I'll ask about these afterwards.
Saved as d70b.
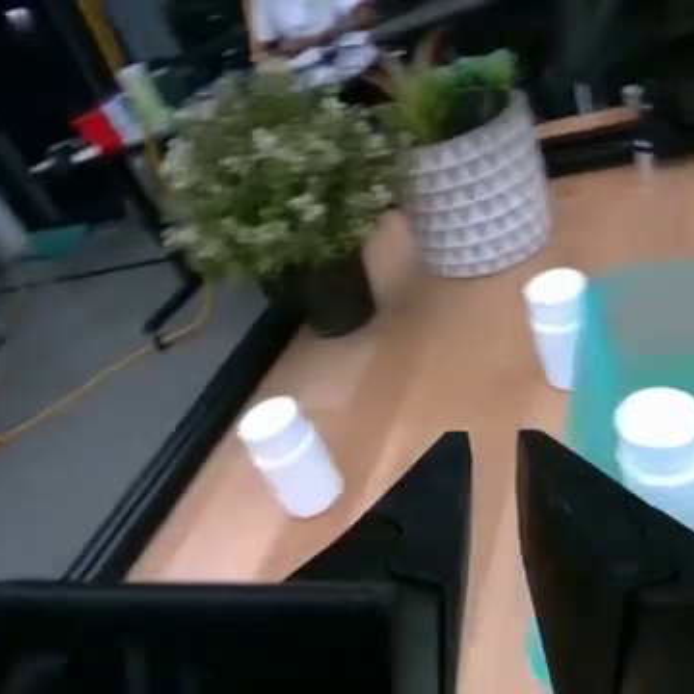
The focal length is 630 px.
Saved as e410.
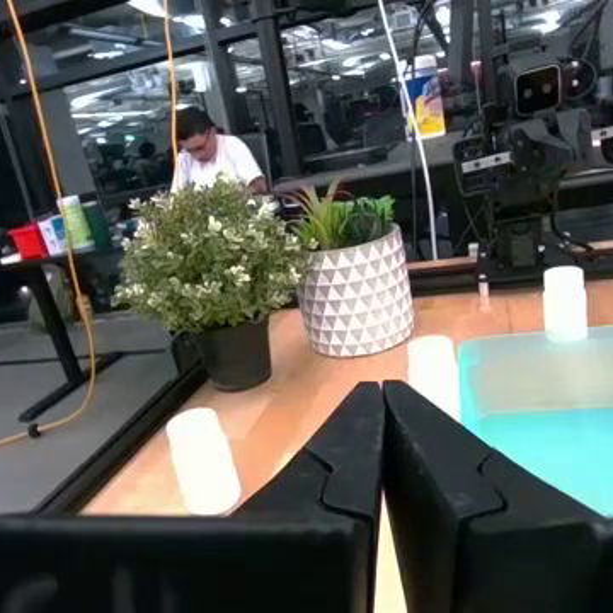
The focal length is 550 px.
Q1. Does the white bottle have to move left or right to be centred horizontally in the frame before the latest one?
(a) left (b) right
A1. a

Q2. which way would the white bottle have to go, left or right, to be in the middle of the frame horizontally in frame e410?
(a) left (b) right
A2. a

